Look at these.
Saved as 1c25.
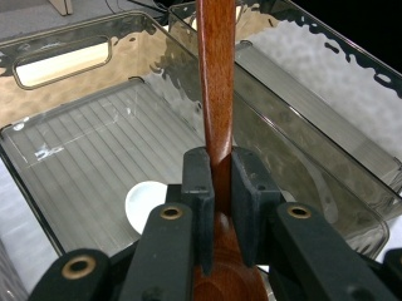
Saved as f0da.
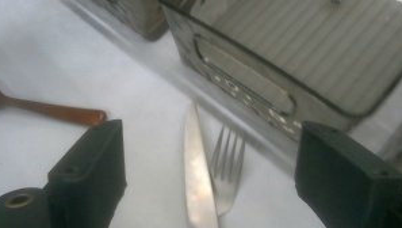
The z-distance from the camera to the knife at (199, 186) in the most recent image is 21.5 centimetres.
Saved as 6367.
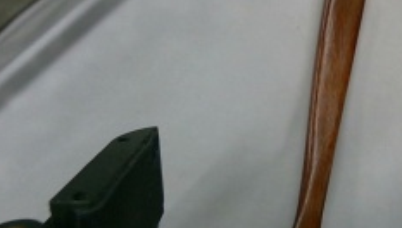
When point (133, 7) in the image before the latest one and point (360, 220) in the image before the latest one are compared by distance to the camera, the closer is point (360, 220) in the image before the latest one.
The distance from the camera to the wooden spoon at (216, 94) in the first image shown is 8.8 centimetres.
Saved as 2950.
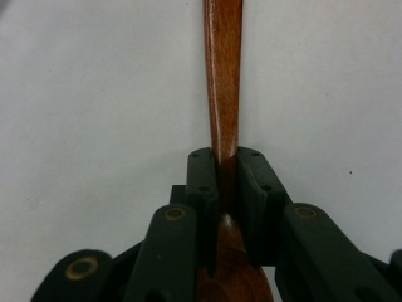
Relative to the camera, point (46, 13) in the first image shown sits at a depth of 140.3 centimetres.
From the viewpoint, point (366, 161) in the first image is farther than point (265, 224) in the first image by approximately 22.8 centimetres.
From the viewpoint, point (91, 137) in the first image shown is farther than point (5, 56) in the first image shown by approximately 5.1 centimetres.
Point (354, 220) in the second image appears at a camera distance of 7.4 centimetres.
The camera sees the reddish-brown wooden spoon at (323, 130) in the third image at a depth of 13.1 centimetres.
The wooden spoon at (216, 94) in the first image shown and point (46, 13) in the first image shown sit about 170.2 centimetres from each other.
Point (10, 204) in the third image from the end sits 6.2 centimetres from the camera.
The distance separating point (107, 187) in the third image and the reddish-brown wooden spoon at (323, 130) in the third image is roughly 8.6 centimetres.
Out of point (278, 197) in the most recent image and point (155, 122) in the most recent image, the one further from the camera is point (155, 122) in the most recent image.
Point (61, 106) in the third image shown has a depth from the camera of 14.9 centimetres.
